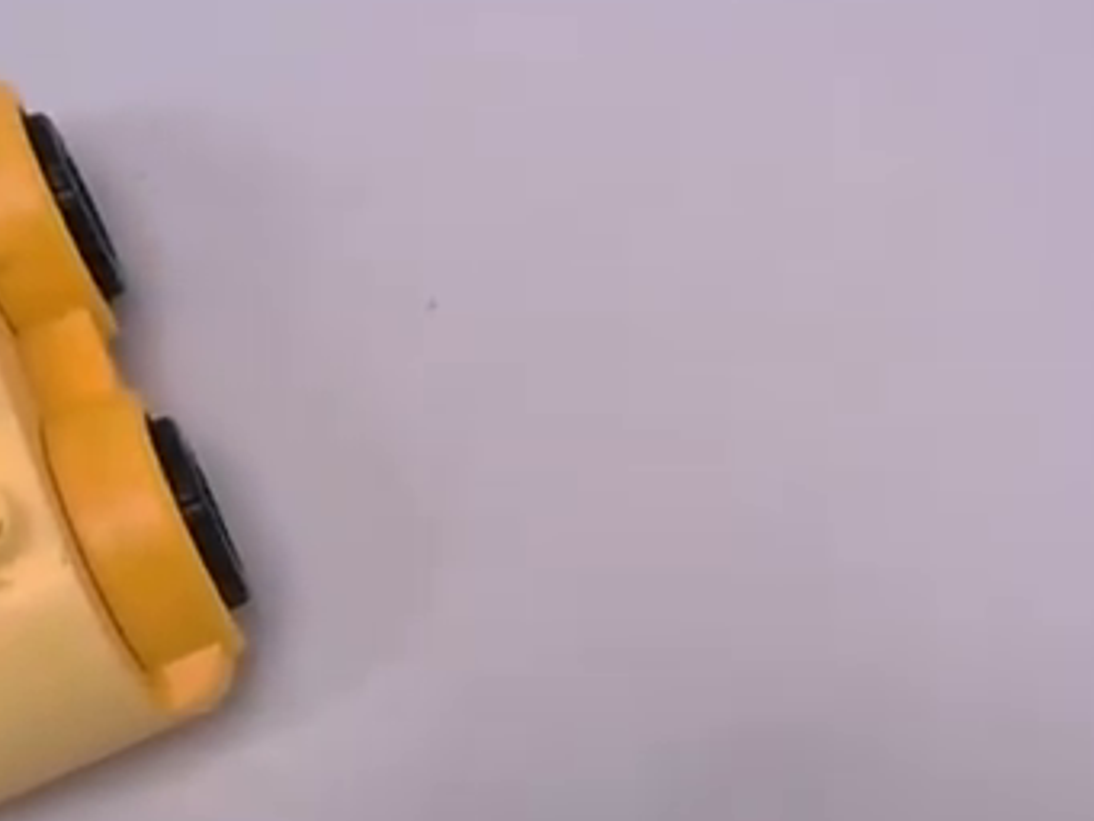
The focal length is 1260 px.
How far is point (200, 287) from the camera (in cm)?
18.8
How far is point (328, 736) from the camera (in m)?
0.17
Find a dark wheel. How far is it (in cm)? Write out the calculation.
Location: (181, 466)
Endpoints: (160, 419), (241, 604)
Apparent size = sqrt((241 - 160)**2 + (604 - 419)**2) = 202 px
True size ~ 2.6 cm
Distance from the camera = focal length * true size / apparent size = 1260 * 2.6 / 202 = 16.2 cm
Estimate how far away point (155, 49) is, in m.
0.20
